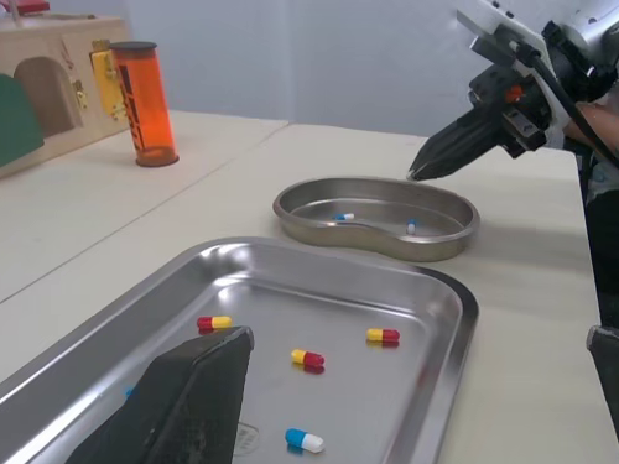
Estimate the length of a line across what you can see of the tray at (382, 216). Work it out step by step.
True size ≈ 17.6 cm
Edges: (276, 198), (474, 233)
Apparent size = √((474 - 276)² + (233 - 198)²) = 201 px
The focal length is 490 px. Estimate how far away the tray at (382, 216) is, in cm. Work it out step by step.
Distance from the camera = focal length · true size / apparent size = 490 · 17.6 / 201 = 42.9 cm
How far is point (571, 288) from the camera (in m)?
0.36
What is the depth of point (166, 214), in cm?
45.2
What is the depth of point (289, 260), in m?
0.35
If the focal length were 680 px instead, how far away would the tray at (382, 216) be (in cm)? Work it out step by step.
Distance from the camera = focal length · true size / apparent size = 680 · 17.6 / 201 = 59.5 cm
